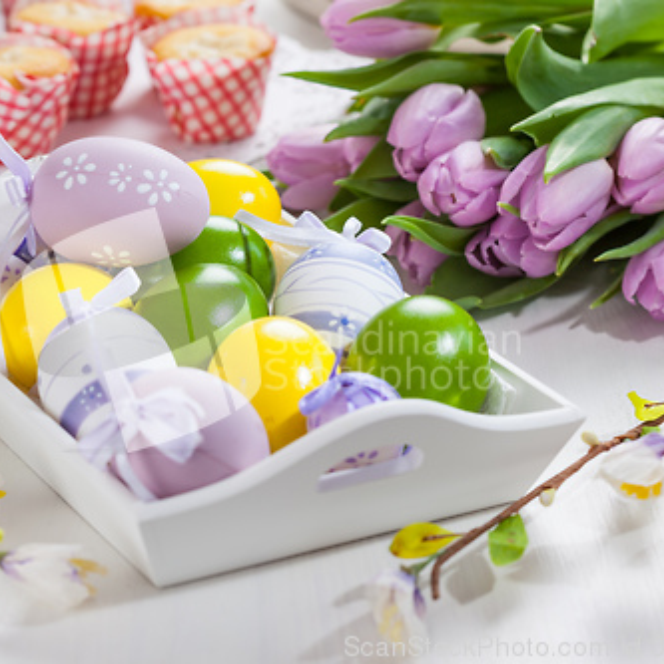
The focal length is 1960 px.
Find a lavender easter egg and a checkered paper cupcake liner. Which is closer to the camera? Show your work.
Lavender easter egg: at (116, 202), depth: about 71.2 cm
Checkered paper cupcake liner: at (8, 102), depth: about 97.0 cm
Comparison: 71.2 < 97.0
Closer to the camera: lavender easter egg
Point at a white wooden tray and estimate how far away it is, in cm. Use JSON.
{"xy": [280, 479], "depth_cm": 63.5}
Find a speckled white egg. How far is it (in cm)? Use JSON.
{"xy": [94, 361], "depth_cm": 66.6}
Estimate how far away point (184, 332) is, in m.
0.688
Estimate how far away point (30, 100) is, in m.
0.976
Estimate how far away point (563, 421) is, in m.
0.663
